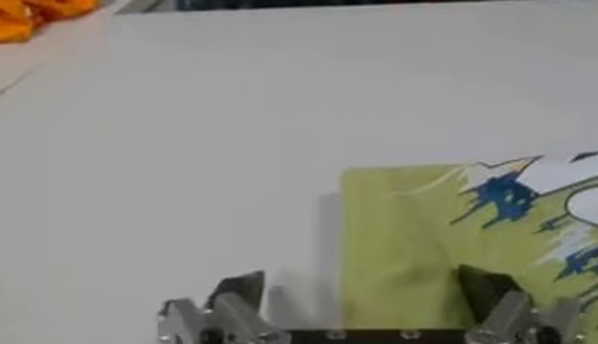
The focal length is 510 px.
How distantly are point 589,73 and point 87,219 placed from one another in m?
0.39

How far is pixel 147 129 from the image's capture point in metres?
0.39

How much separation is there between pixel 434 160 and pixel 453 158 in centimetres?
1.2

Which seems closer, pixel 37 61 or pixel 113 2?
pixel 37 61

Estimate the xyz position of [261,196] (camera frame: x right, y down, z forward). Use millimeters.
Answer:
(-22, 14, 310)

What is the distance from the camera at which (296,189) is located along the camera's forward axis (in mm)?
312

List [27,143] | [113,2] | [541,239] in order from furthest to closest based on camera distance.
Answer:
[113,2] > [27,143] > [541,239]

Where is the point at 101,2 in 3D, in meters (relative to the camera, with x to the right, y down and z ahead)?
(-0.256, -0.221, 0.675)

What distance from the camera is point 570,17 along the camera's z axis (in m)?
0.50

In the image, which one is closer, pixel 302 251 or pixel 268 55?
pixel 302 251

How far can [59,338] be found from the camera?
0.24 meters

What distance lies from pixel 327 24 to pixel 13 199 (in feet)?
1.11

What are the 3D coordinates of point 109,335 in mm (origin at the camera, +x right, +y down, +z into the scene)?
(-85, 73, 237)

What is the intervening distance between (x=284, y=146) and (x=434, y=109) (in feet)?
0.39

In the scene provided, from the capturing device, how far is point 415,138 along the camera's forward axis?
1.132 ft

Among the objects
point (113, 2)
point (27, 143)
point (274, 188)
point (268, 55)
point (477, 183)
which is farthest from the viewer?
point (113, 2)

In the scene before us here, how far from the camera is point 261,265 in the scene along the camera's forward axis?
0.26m

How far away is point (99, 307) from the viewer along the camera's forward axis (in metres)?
0.25

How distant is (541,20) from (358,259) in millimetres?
383

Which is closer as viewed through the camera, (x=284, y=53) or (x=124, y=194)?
(x=124, y=194)

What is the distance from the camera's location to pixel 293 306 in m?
0.24

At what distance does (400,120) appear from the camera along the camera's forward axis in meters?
0.37

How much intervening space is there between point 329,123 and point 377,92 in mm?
58
